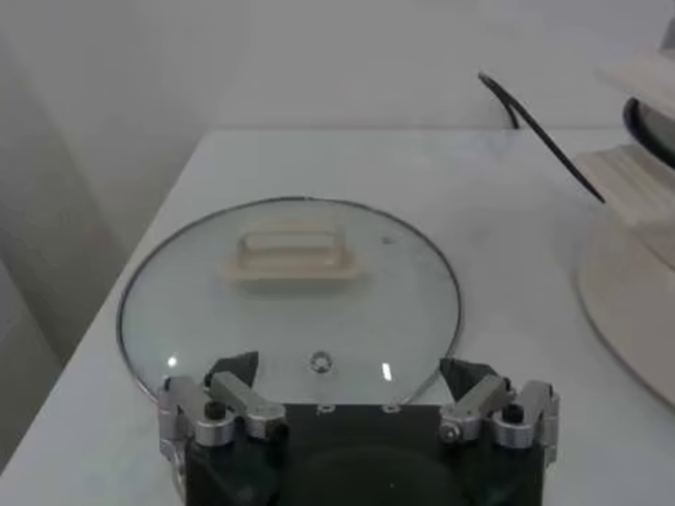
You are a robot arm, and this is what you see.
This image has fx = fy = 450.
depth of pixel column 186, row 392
Maybe 15.7 centimeters.
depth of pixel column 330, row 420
Maybe 15.1 centimeters.
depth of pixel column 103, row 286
Maybe 80.0 centimeters.
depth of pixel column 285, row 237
Maybe 33.1 centimeters.
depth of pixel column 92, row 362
Maybe 32.3 centimeters.
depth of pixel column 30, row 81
Maybe 58.6 centimeters.
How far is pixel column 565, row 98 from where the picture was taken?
About 63.1 centimeters.
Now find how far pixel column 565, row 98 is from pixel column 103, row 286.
I'd say 80.4 centimeters.
